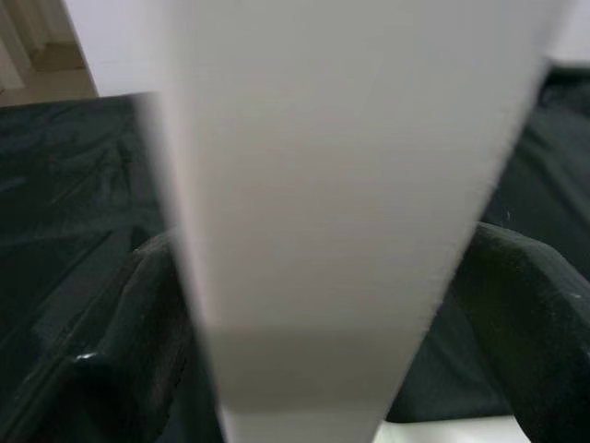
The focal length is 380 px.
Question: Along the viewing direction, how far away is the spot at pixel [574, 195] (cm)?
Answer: 31 cm

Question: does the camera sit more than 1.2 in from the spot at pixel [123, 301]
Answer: Yes

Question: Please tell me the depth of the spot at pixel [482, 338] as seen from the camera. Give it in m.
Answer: 0.07 m

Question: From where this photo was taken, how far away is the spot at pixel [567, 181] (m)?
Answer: 0.32 m

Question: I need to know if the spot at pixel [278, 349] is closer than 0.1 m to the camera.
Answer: Yes

